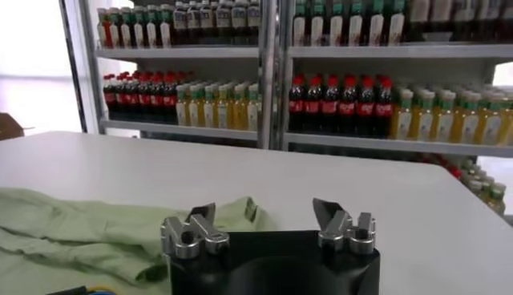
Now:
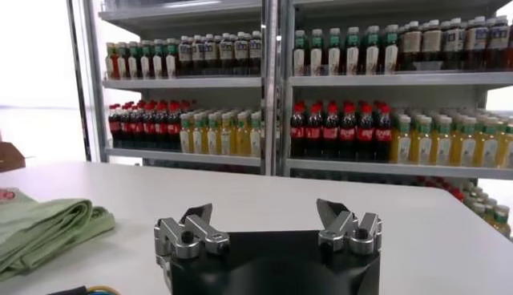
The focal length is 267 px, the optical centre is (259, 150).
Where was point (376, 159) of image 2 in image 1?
[375, 135]
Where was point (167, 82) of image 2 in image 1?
[162, 51]
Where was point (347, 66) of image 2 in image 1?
[349, 37]
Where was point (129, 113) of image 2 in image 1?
[124, 84]
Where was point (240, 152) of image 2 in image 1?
[238, 126]
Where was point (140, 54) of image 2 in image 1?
[133, 21]
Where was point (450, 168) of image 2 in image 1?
[450, 145]
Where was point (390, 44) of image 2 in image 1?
[396, 12]
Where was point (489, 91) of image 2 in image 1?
[498, 66]
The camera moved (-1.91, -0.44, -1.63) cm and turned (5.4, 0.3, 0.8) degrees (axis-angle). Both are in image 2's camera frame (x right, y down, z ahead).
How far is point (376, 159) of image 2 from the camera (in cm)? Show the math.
In image 1: (375, 135)
Lens distortion: small
Without the rotation = (375, 135) rotated by (-5.4, -0.3, -0.8) degrees = (373, 159)
Disparity in x = 373 - 376 = -3 px, too small to triangulate
Estimated depth: about 112.6 cm
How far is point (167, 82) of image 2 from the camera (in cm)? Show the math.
In image 1: (162, 51)
Lens distortion: small
Without the rotation = (162, 51) rotated by (-5.4, -0.3, -0.8) degrees = (162, 80)
Disparity in x = 162 - 167 = -5 px, too small to triangulate
Estimated depth: about 127.8 cm
